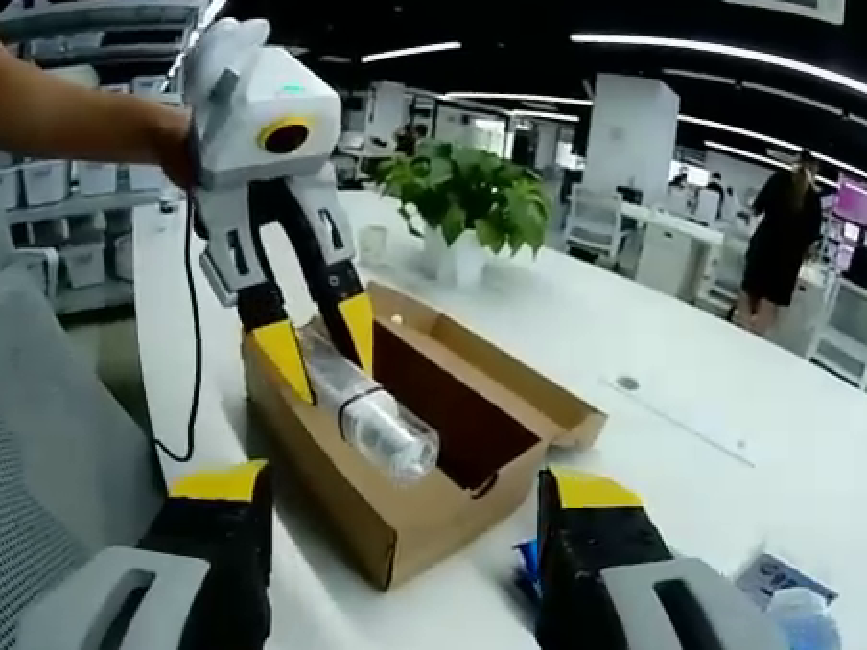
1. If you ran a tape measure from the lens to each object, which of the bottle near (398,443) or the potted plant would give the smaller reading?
the bottle
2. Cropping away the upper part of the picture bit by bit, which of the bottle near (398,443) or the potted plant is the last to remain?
the bottle
